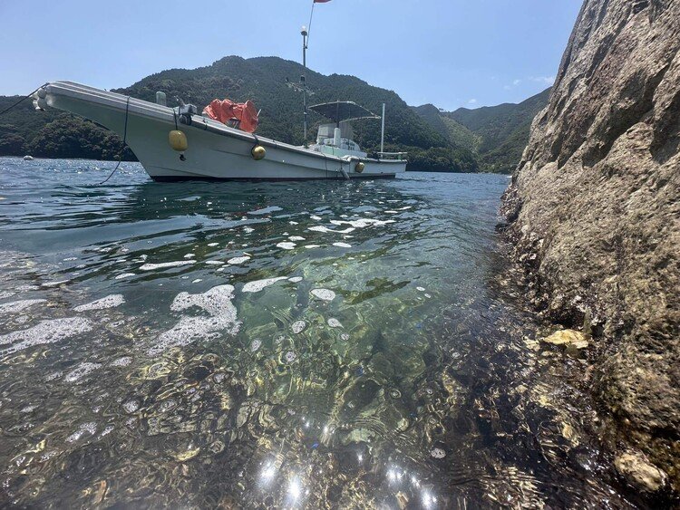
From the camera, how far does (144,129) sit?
12.6m

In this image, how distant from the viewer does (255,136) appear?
49.8 feet

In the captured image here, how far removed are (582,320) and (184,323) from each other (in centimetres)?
371

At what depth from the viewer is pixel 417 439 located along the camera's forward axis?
1678 mm

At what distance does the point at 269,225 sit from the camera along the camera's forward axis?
22.9 feet

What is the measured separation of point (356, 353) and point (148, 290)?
2.66m

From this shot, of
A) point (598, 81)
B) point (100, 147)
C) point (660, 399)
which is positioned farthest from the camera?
point (100, 147)

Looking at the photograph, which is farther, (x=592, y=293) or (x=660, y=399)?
(x=592, y=293)

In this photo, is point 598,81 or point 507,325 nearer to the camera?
point 507,325

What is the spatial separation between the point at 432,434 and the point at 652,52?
14.9 feet

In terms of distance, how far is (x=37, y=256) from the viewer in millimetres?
4203

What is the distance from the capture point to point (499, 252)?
5340 mm

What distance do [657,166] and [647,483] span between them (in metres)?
2.38

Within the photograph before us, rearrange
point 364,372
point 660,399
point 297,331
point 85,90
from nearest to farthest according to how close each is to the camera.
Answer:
point 660,399, point 364,372, point 297,331, point 85,90

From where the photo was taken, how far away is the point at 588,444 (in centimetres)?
159

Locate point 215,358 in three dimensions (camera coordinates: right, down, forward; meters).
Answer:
(-1.03, 0.86, 2.31)

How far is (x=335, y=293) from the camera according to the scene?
351 cm

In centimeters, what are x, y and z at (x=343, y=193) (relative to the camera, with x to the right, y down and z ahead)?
(17, -329, 1487)

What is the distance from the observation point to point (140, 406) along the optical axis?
1818 millimetres

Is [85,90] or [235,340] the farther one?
[85,90]

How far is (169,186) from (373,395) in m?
15.1

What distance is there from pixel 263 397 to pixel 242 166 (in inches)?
620

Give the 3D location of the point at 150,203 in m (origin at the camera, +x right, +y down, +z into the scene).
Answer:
(-6.22, -1.69, 9.12)
